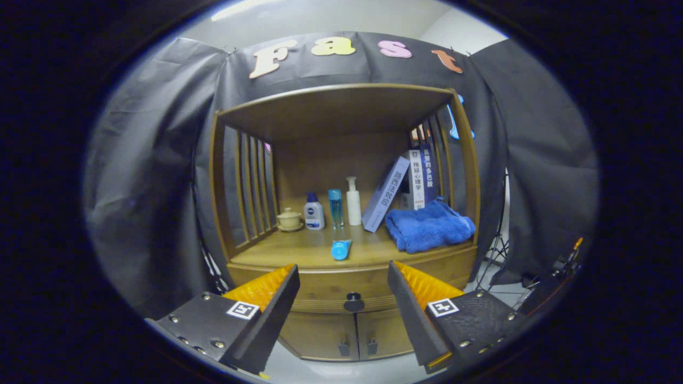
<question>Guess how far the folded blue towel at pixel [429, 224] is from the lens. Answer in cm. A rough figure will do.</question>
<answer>I'd estimate 31 cm.</answer>
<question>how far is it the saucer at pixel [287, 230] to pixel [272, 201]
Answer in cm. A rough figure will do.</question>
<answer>roughly 15 cm</answer>
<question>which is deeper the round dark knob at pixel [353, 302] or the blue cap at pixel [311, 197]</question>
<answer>Probably the blue cap.</answer>
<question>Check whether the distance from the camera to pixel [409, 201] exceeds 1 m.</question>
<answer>nope</answer>
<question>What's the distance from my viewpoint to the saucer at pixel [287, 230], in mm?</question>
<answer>Looks like 548 mm.</answer>
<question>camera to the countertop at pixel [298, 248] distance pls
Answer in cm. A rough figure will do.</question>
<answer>The camera is 40 cm from the countertop at pixel [298, 248].</answer>
